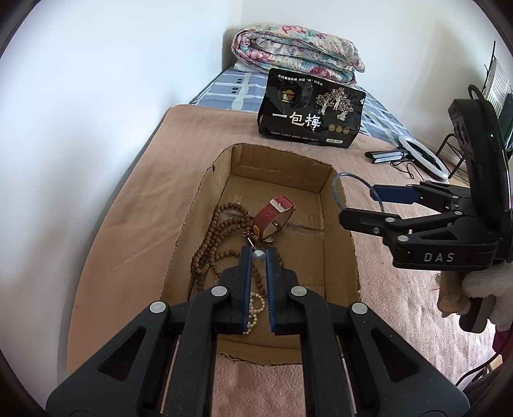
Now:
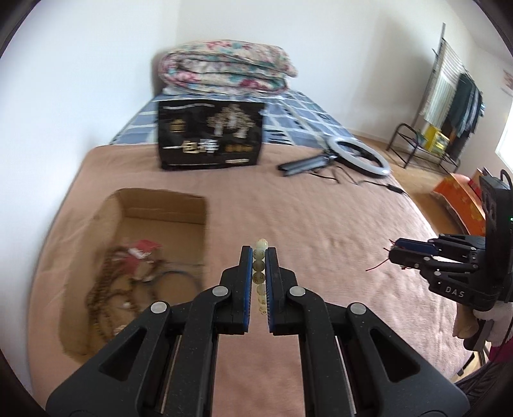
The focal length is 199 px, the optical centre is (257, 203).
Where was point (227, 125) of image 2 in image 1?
[332, 105]
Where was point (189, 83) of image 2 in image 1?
[261, 62]
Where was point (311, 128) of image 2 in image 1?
[381, 124]
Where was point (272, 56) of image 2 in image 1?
[344, 49]
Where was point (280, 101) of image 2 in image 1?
hidden
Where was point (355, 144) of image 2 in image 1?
[418, 146]
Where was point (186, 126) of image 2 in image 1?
[294, 98]
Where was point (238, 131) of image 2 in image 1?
[341, 113]
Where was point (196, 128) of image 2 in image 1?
[303, 102]
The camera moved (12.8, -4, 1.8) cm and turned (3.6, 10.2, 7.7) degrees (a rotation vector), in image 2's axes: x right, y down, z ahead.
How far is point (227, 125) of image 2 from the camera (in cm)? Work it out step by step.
Same point in image 1: (332, 105)
Lens distortion: too large to triangulate
Depth ≈ 38.7 cm
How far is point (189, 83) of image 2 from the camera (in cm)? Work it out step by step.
Same point in image 1: (261, 62)
Lens distortion: too large to triangulate
Depth ≈ 83.7 cm
